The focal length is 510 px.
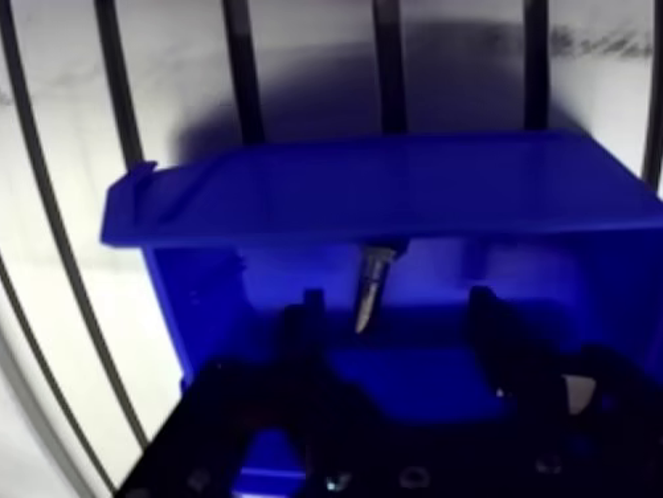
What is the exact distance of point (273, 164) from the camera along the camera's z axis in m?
0.15

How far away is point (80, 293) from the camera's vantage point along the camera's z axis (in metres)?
0.23

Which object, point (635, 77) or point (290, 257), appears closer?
point (635, 77)

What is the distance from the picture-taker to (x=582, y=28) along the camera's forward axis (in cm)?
14.4

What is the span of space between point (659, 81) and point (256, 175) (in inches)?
5.98

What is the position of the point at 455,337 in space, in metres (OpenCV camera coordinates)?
(0.052, 0.036, 0.206)

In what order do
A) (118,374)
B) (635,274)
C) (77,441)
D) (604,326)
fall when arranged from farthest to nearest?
1. (77,441)
2. (118,374)
3. (604,326)
4. (635,274)

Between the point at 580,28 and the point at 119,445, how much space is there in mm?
323

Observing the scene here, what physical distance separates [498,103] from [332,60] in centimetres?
5.8

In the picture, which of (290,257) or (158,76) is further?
(290,257)

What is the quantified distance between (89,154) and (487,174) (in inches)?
5.99

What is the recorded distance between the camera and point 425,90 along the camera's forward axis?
0.16 meters

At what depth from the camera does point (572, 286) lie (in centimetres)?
18.8

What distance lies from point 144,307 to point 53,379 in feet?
0.35

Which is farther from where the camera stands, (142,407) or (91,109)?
(142,407)

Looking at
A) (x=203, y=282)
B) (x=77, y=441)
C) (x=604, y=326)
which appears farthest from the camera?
(x=77, y=441)

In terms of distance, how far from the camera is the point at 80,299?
22.9 centimetres

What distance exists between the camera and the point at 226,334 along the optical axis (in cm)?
20.2

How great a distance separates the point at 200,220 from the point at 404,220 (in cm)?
4.9

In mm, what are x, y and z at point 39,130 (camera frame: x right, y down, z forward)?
(-122, -50, 183)

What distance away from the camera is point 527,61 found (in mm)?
162

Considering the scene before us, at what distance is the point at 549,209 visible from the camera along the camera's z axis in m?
0.11

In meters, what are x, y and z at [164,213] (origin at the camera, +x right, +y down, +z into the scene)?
(-0.043, -0.009, 0.127)
